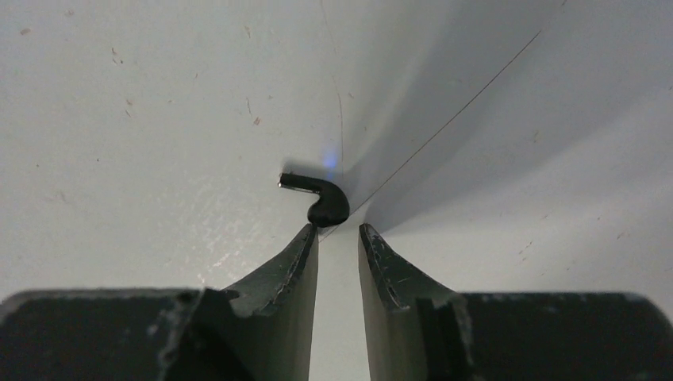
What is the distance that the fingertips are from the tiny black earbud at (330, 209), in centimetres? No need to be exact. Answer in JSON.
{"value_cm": 1}
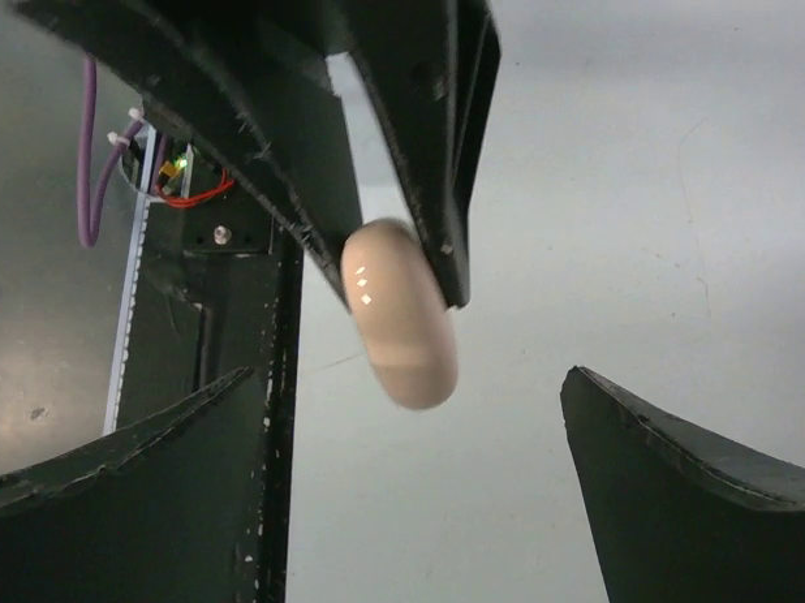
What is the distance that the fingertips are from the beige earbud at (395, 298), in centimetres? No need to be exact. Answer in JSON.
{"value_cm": 2}
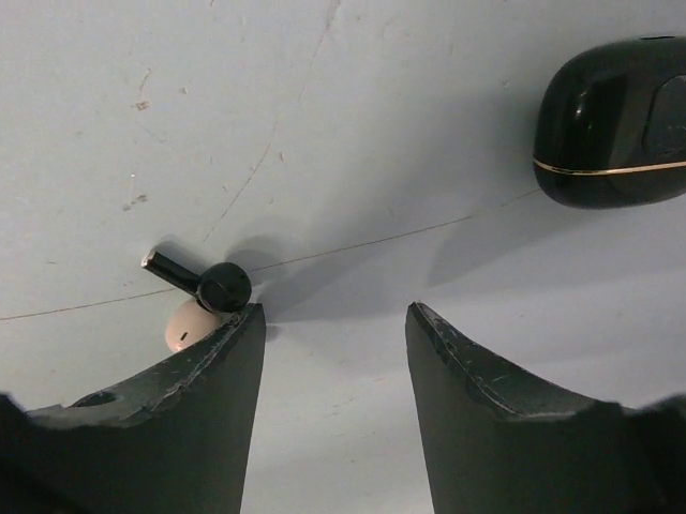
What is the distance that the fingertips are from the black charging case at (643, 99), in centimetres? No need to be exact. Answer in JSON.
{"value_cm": 10}
